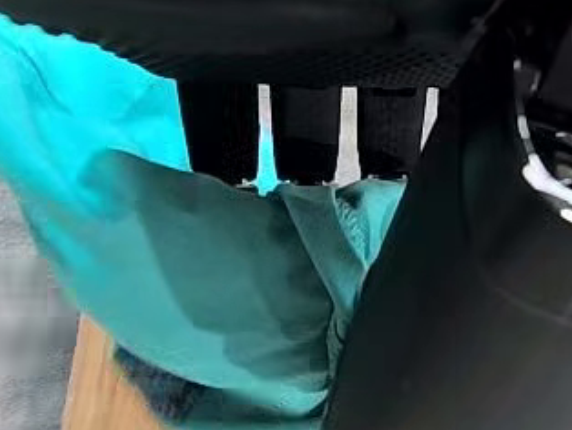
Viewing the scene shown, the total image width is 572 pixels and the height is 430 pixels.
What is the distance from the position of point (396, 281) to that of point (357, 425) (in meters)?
0.03

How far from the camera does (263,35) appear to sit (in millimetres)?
64

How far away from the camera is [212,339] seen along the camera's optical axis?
0.10 meters

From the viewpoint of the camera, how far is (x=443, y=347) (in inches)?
2.53

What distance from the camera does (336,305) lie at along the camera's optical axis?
10.2cm

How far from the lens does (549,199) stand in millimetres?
50

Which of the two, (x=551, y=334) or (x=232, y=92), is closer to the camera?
(x=551, y=334)

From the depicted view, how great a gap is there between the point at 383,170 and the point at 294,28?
73mm

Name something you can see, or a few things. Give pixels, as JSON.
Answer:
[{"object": "teal cloth", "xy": [194, 263]}]

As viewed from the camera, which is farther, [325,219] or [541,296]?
[325,219]

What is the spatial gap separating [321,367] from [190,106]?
5.7cm

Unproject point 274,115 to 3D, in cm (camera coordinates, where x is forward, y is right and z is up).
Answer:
(11.6, -0.2, 2.1)

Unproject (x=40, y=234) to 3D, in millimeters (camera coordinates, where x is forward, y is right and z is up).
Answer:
(121, -49, -4)

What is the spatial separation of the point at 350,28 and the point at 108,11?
26 mm

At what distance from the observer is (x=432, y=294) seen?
0.208ft

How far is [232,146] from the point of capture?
0.394 feet

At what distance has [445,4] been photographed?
0.183 ft
